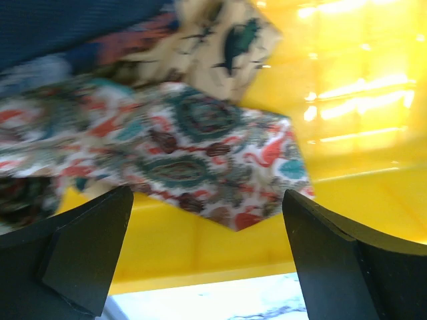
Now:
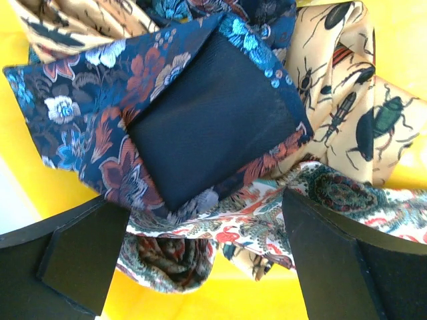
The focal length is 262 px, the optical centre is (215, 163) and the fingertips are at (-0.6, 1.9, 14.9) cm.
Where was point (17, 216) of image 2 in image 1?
out of view
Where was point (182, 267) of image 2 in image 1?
[21, 204]
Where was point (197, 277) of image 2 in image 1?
[42, 214]
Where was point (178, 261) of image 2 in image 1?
[12, 198]
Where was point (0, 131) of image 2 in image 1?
out of view
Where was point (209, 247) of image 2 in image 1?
[55, 179]
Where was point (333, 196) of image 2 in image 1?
[201, 118]
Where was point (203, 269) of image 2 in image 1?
[49, 204]
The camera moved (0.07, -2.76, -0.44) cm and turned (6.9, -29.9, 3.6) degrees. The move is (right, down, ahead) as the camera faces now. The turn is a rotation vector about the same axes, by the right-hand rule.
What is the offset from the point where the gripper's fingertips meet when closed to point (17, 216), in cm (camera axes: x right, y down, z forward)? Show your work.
In image 1: out of view, so can't triangulate
Depth ≈ 19.6 cm
Right of the camera ≈ -15.0 cm
Down from the camera ≈ 4.0 cm
From the fingertips = (right, down, depth) - fingertips = (-15.0, 4.0, 19.6) - (-0.6, 1.9, 14.9) = (-14.4, 2.1, 4.7) cm
Is that point where the fingertips would close? no
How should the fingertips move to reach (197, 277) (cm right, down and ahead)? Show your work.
In image 1: (42, 214)
Lens distortion: small
With the camera's turn undone = (42, 214) rotated by (-6.9, 29.9, -3.6) degrees = (200, 242)
Parallax in y = 242 - 277 = -35 px
Pixels from centre = 242 - 163 = 79 px
Depth = (focal length · move down - pixels from centre · move ahead) / parallax = (262 · (-2.76) - 79 · (-0.44)) / (-35) = (-723.12 - (-34.76)) / (-35) = -688.36 / (-35) = 19.7 cm
Right of the camera = (x - centre x) · depth / focal length = (197 - 215) · 19.7 / 262 = -1.4 cm
Down from the camera = (y - centre y) · depth / focal length = (277 - 163) · 19.7 / 262 = 8.6 cm
From the fingertips = (right, down, depth) - fingertips = (-1.4, 8.6, 19.7) - (-0.6, 1.9, 14.9) = (-0.8, 6.7, 4.8) cm
Is that point where the fingertips would close? no
